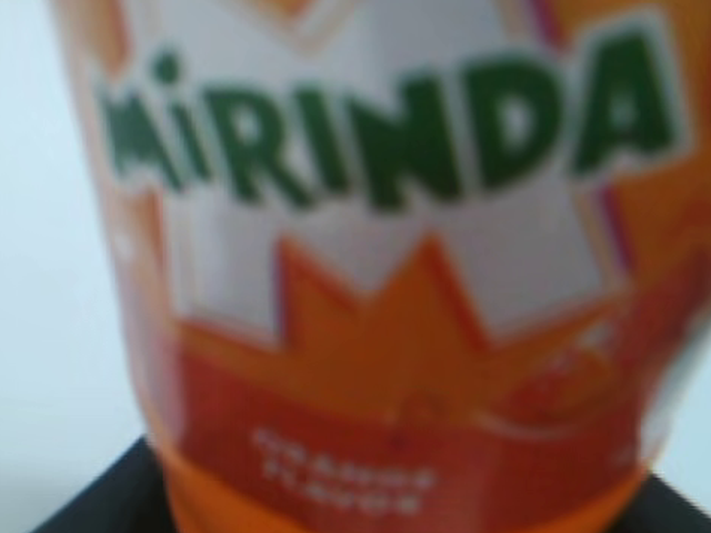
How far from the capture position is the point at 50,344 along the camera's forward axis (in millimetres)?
197

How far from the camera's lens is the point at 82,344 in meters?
0.197

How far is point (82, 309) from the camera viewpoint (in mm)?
206

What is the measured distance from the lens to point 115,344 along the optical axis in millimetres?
198

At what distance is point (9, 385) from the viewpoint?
187mm

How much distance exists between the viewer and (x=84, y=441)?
176mm

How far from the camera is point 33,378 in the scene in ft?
0.618

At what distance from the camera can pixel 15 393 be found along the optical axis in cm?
18.5
